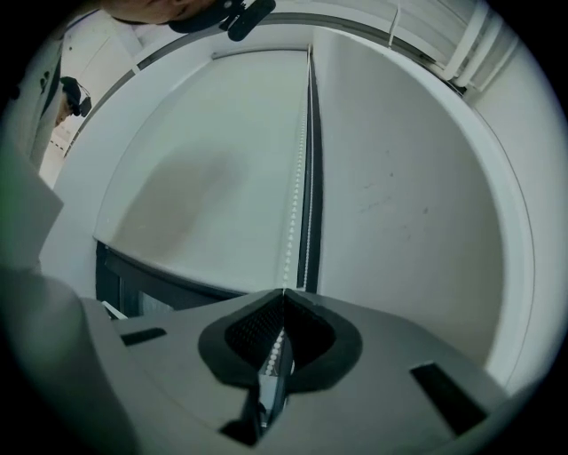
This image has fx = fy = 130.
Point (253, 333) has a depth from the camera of 6.8cm.
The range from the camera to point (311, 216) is 24.1cm.
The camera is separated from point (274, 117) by 29.2cm.
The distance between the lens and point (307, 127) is 28.4cm.
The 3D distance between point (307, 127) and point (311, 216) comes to 22.9cm.
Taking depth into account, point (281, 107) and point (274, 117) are 5.0cm apart.
